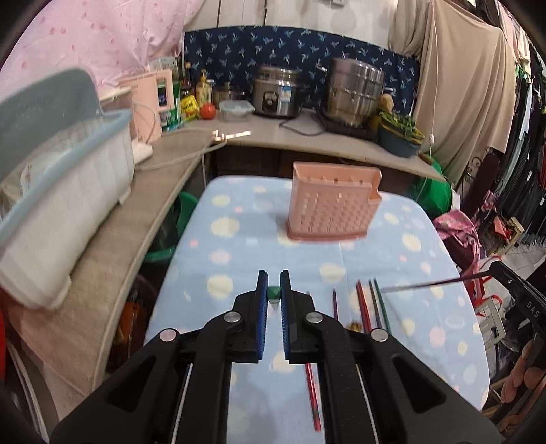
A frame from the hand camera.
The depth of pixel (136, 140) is 19.4 inches.
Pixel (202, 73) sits 33.6 inches from the camera.
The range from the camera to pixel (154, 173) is 17.7 inches.
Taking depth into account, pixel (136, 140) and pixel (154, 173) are 6.6 inches apart.
